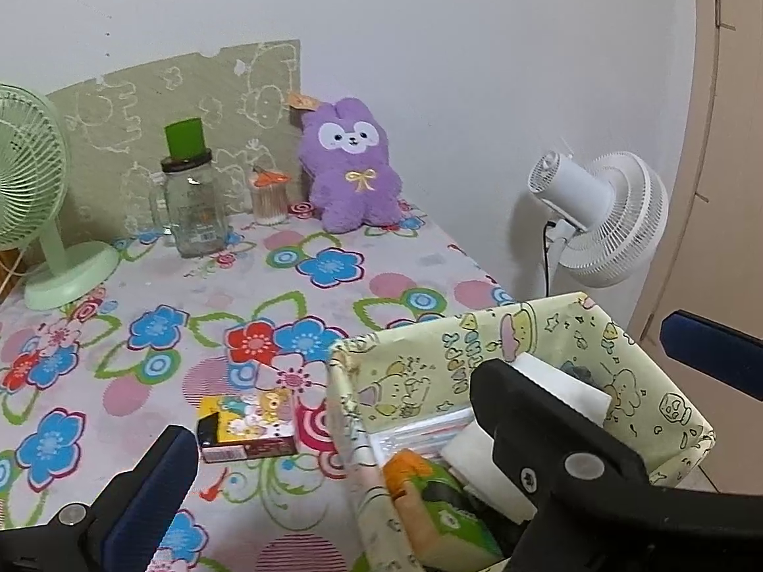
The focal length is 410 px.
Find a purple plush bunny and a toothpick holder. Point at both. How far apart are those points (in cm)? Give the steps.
Purple plush bunny: at (353, 166), depth ≈ 54.3 cm
Toothpick holder: at (268, 195), depth ≈ 57.2 cm
Difference in the image plane ≈ 13.1 cm
Depth difference = 57.2 - 54.3 = 2.9 cm
Total distance = sqrt(difference in the image plane^2 + depth difference^2) = sqrt(13.1^2 + 2.9^2) = 13.4 cm
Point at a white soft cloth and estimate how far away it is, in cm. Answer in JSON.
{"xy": [571, 383], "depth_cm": 21.4}
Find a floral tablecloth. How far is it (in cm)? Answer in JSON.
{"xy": [222, 278], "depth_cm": 48.3}
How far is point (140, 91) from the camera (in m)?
0.49
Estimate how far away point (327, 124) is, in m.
0.55
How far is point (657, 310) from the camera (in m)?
1.04
